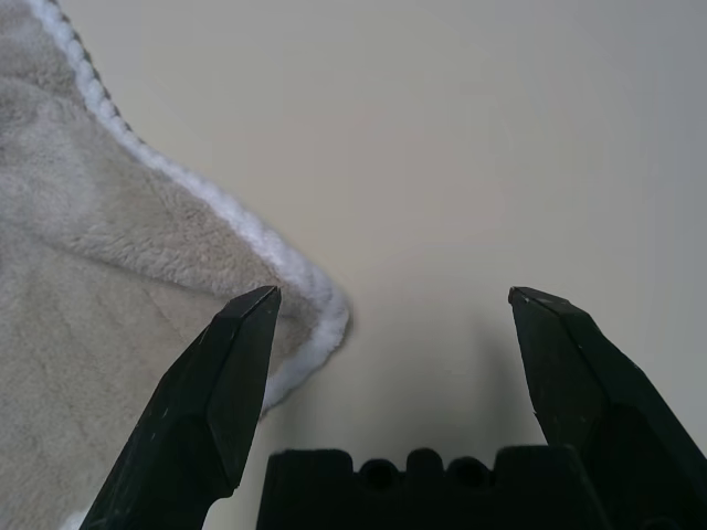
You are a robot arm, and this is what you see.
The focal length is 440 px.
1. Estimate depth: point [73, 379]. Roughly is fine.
It's roughly 14 cm from the lens.
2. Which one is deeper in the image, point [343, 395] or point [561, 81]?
It would be point [561, 81].
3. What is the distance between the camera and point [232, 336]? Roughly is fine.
Close to 9 cm.
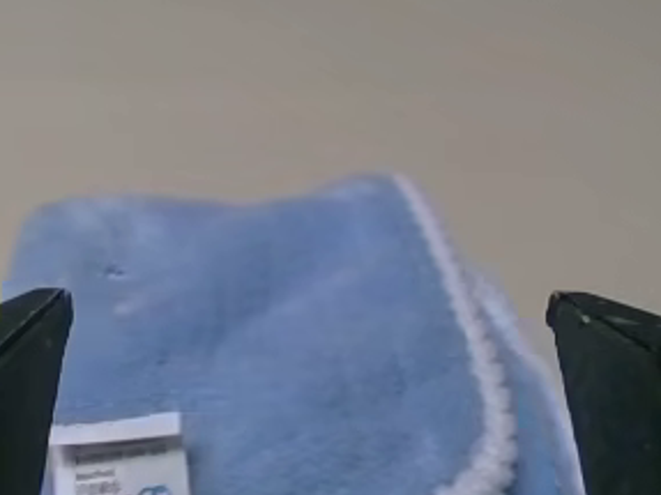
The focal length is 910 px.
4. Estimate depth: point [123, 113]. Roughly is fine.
It's roughly 40 cm from the lens.
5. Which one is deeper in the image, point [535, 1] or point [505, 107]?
It would be point [535, 1].
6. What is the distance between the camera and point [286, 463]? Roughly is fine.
Close to 16 cm.
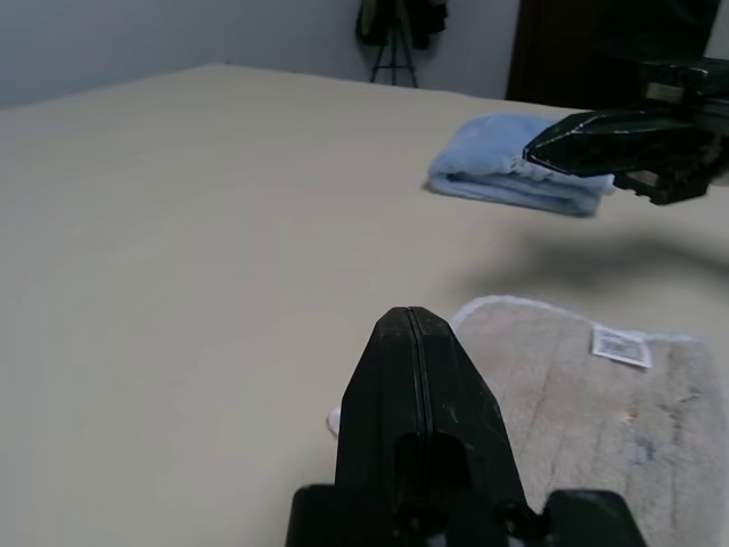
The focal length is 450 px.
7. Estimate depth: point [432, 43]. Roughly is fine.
It's roughly 232 cm from the lens.
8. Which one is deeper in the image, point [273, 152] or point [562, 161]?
It would be point [273, 152].
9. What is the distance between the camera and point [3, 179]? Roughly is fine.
Close to 51 cm.
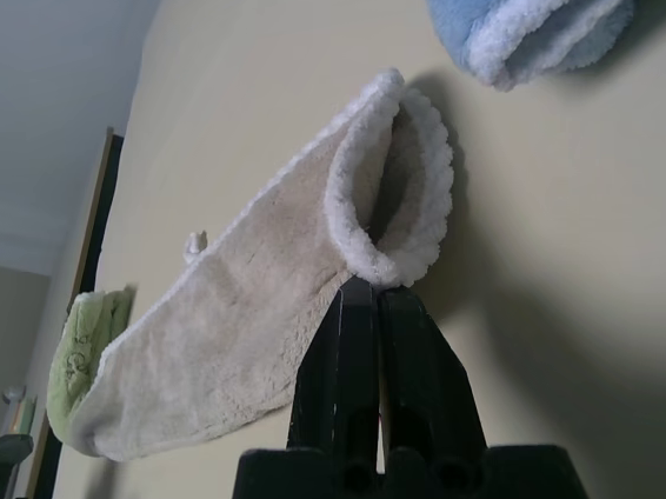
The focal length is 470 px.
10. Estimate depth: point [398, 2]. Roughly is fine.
It's roughly 22 cm from the lens.
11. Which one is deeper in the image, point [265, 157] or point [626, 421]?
It would be point [265, 157].
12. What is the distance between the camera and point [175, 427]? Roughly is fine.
Close to 27 cm.
